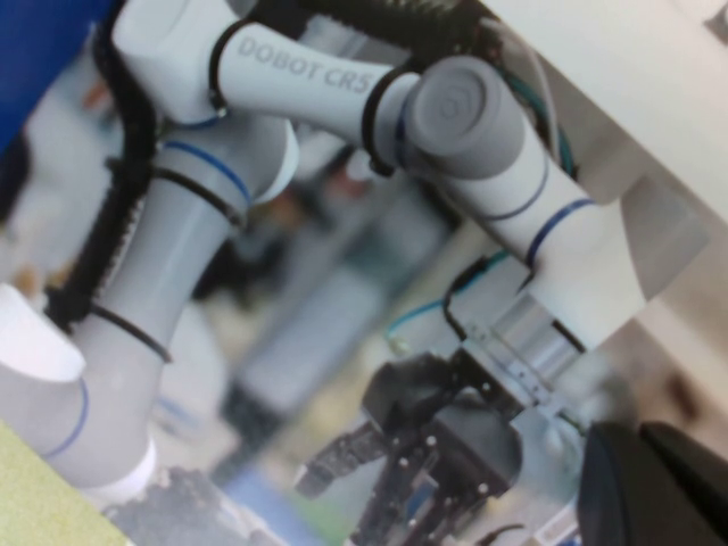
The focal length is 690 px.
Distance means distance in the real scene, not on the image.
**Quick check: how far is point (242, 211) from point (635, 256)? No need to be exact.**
7 centimeters.

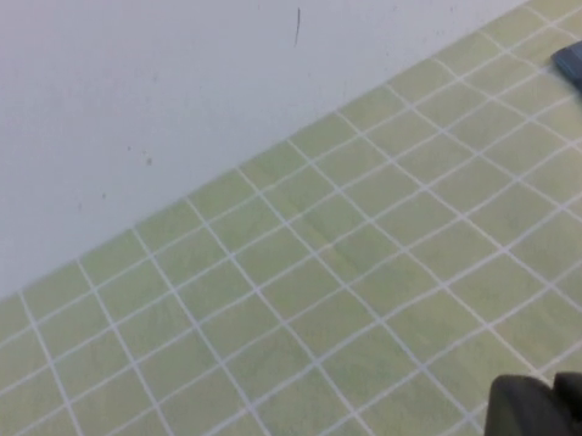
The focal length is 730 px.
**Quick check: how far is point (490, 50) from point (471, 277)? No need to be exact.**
27 centimeters.

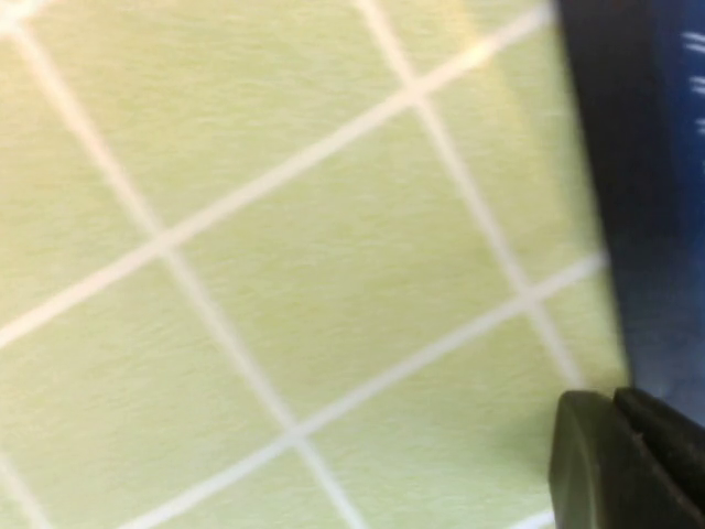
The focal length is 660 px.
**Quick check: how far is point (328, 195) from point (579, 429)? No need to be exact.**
6 centimeters.

